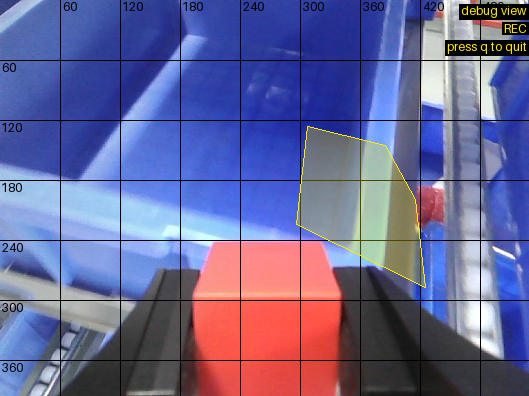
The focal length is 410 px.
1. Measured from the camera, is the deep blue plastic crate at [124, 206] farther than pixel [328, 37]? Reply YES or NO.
NO
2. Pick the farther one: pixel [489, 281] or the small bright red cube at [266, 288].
Looks like pixel [489, 281].
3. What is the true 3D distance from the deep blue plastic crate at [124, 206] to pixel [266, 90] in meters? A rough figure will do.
Best guess: 0.38 metres.
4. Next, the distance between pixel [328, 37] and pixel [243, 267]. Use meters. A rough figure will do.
0.57 metres
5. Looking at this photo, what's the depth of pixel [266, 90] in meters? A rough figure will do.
It's roughly 0.58 metres from the lens.
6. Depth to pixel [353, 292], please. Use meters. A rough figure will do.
The depth is 0.10 metres.
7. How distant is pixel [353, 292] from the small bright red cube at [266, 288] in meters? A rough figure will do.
approx 0.02 metres
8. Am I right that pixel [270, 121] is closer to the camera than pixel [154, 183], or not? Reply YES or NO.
NO
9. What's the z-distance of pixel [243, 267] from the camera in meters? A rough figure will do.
0.10 metres or so.
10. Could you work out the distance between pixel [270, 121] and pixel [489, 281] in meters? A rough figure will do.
Around 0.31 metres, point to point.
